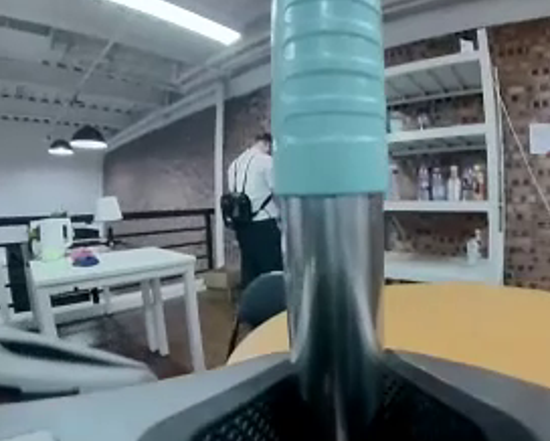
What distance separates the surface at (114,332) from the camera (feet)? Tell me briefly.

It's about 8.5 ft away.

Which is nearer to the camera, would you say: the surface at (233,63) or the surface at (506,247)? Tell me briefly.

Should be the surface at (506,247).

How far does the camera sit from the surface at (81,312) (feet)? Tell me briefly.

I'd estimate 9.4 ft.

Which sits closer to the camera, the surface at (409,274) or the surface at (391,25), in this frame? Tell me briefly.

The closer one is the surface at (409,274).

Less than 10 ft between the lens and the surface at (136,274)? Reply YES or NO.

YES.

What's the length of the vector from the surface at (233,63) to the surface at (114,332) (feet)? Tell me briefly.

Estimated: 9.5 ft.

